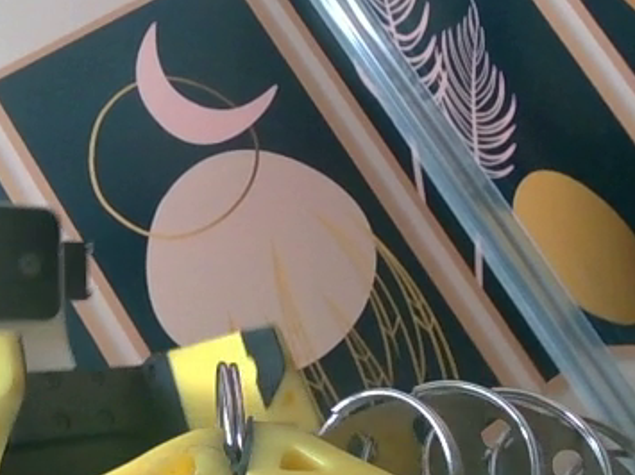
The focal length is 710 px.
Q1. What distance separates point 177,147 from the camera? In inches, please. Return JSON.
A1. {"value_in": 30.4}

Q2. What distance separates point 228,347 from the camera? In inches, please. Return JSON.
A2. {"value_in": 8.2}

Q3. What distance separates point 152,313 from the camera? In inches, please. Return JSON.
A3. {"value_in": 29.1}

Q4. What distance separates point 412,93 from the camera? In inches, please. Return JSON.
A4. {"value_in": 32.4}

